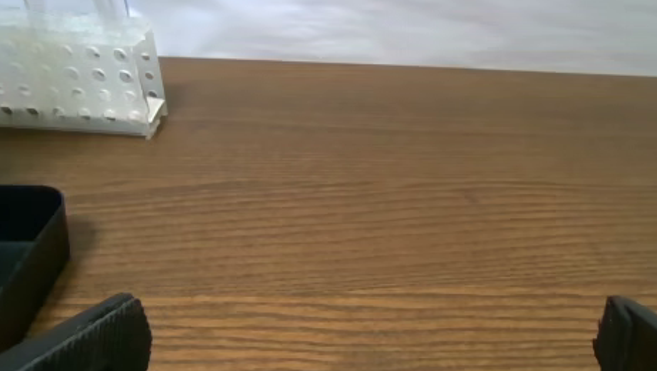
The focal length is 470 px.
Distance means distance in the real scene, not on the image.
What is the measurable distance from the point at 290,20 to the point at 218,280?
37.5 cm

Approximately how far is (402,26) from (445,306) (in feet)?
1.311

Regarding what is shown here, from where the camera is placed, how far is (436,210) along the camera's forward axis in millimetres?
373

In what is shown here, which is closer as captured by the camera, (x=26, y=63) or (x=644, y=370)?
(x=644, y=370)

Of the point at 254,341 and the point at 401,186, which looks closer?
the point at 254,341

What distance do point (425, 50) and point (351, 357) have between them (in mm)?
449

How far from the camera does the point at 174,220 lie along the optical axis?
1.161ft

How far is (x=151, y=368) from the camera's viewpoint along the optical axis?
0.100m

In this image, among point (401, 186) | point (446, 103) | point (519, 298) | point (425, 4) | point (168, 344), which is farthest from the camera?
point (425, 4)

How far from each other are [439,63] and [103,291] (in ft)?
1.577

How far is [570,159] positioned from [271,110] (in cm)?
30.9

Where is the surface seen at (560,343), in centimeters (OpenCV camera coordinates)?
(14.4, 9.7, 27.5)

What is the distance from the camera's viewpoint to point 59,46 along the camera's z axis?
0.400 metres

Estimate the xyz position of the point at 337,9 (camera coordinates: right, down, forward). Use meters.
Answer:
(0.012, -0.216, 0.567)

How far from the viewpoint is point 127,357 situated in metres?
0.092

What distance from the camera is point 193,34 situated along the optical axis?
1.912 feet

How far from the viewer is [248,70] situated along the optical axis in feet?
1.860

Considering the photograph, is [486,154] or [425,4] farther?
[425,4]

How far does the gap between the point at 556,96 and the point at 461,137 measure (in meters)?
0.188

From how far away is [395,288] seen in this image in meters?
0.306

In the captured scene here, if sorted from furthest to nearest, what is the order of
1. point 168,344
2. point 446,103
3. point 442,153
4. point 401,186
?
point 446,103 → point 442,153 → point 401,186 → point 168,344

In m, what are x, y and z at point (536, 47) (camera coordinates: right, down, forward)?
(0.281, -0.186, 0.600)

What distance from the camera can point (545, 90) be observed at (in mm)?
566
